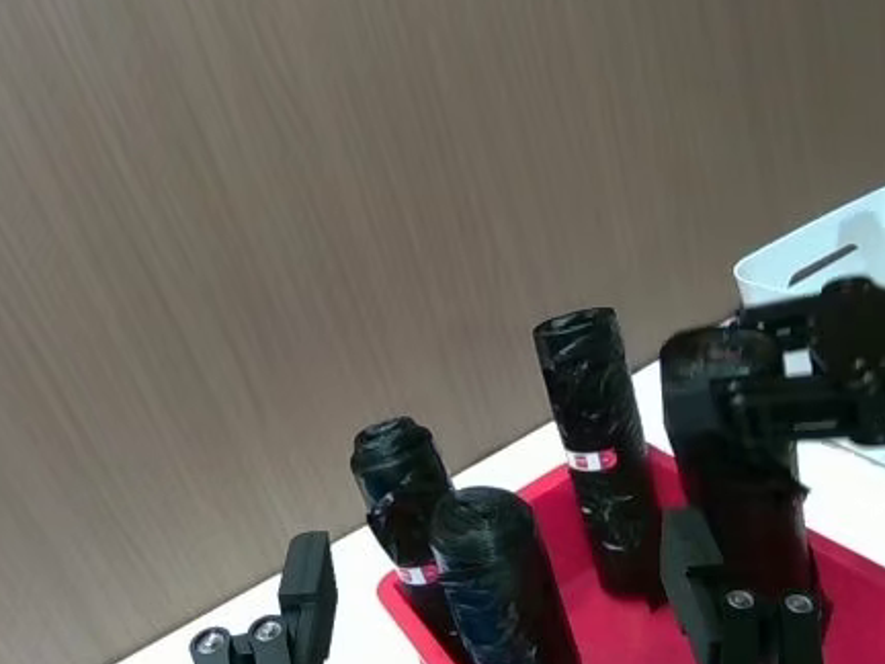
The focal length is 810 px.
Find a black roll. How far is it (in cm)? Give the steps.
Position in the image: (498, 581)
Edges: (457, 623), (556, 590)
Apparent size = √((556 − 457)² + (623 − 590)²) = 104 px
Physical size ≈ 4.0 cm
Depth = focal length × physical size ÷ apparent size = 810 × 4.0 ÷ 104 = 31.2 cm
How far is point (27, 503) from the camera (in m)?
0.502
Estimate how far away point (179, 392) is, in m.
0.531
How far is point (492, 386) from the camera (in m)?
0.639
